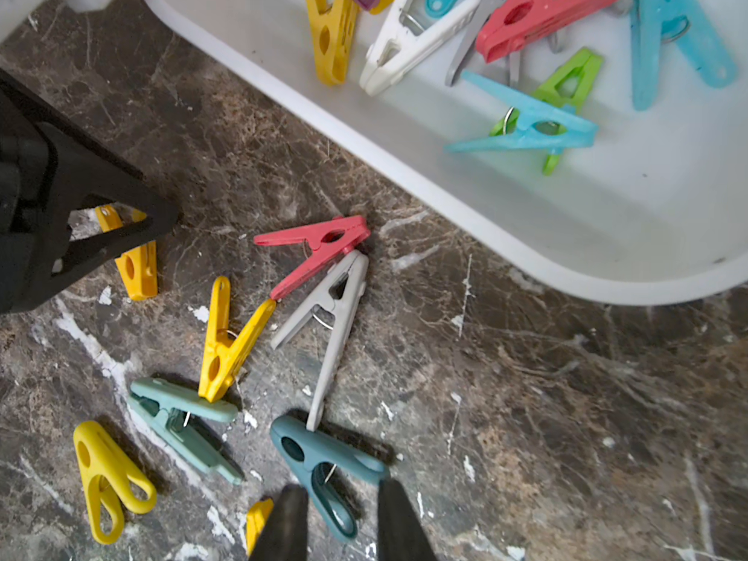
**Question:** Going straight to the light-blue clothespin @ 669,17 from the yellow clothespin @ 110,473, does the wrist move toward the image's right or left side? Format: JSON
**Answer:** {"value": "right"}

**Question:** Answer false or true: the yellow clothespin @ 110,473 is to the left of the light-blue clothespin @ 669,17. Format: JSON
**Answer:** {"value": "true"}

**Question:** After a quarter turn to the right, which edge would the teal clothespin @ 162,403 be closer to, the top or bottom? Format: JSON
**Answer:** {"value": "top"}

